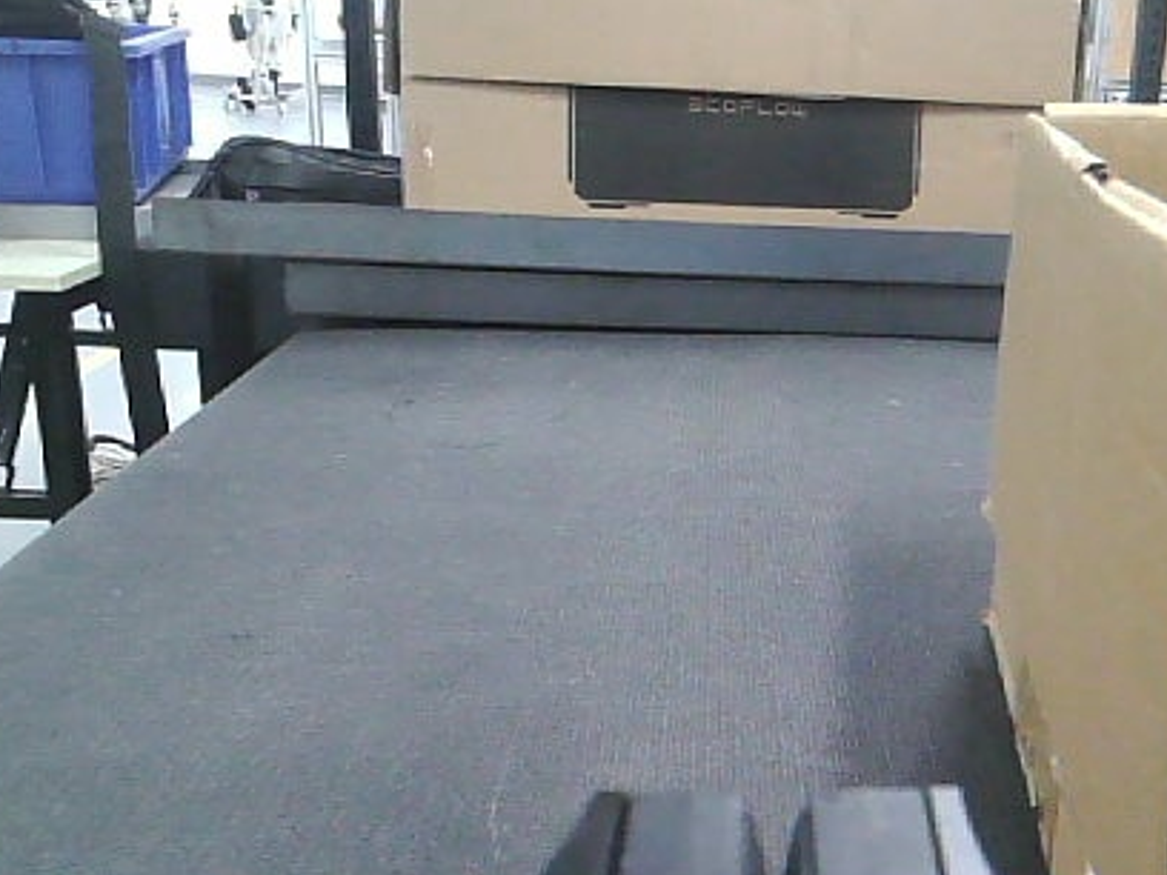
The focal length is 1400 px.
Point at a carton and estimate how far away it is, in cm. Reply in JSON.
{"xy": [696, 55], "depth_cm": 94.4}
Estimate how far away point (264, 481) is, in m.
0.698
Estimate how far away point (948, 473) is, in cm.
72.2
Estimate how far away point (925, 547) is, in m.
0.627
